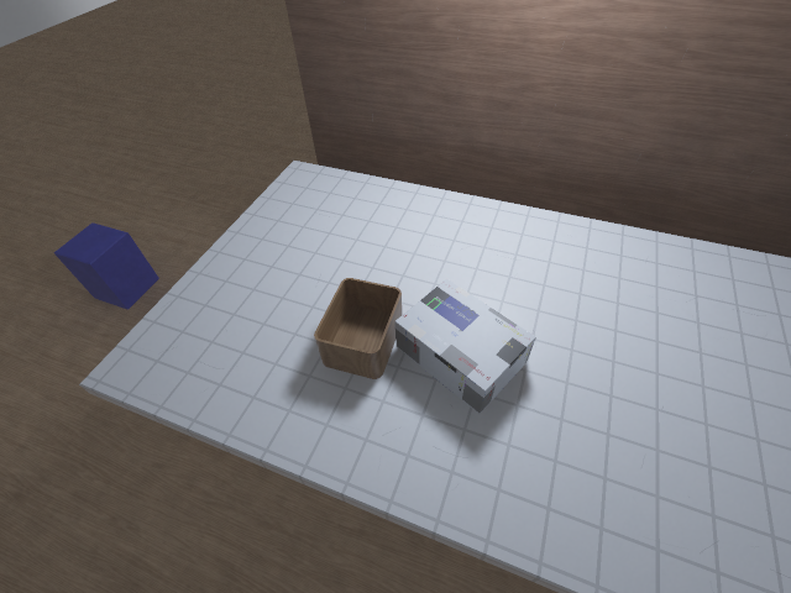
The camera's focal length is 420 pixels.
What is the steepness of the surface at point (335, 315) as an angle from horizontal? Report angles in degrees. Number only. 90
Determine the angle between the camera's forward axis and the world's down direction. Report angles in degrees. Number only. 40
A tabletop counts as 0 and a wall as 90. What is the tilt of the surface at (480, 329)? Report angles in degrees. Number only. 0
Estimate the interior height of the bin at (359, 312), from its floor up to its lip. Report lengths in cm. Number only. 6
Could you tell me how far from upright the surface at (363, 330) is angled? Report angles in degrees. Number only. 90
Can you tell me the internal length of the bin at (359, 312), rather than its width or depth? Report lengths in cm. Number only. 11
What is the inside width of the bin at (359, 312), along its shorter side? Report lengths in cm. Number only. 9
